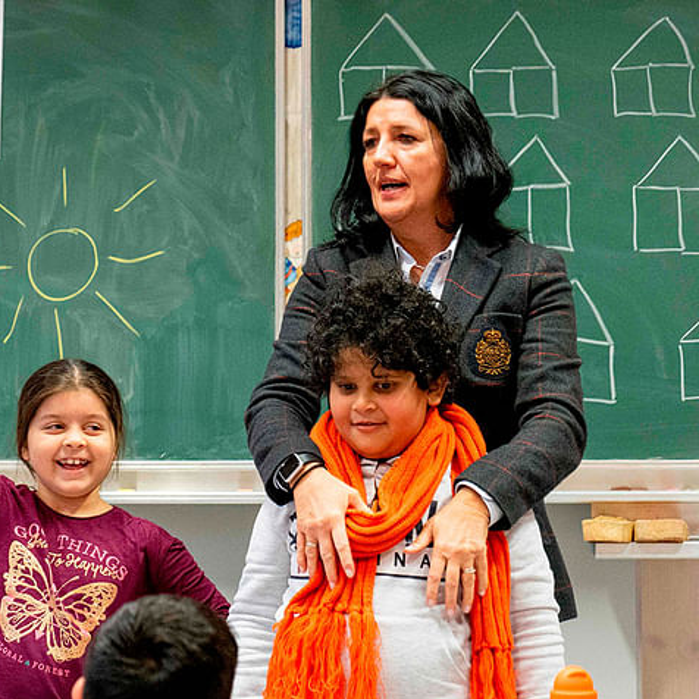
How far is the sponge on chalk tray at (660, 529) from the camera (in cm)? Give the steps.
Edges: (632, 531), (688, 530)
Physical size ≈ 9.6 cm
Apparent size = √((688 − 632)² + (531 − 530)²) = 56 px
Focal length ≈ 2850 px
Depth = focal length × physical size ÷ apparent size = 2850 × 9.6 ÷ 56 = 488.6 cm
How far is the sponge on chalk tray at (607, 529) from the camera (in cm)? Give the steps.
Edges: (582, 530), (633, 529)
Physical size ≈ 8.8 cm
Apparent size = √((633 − 582)² + (530 − 529)²) = 51 px
Depth = focal length × physical size ÷ apparent size = 2850 × 8.8 ÷ 51 = 491.8 cm
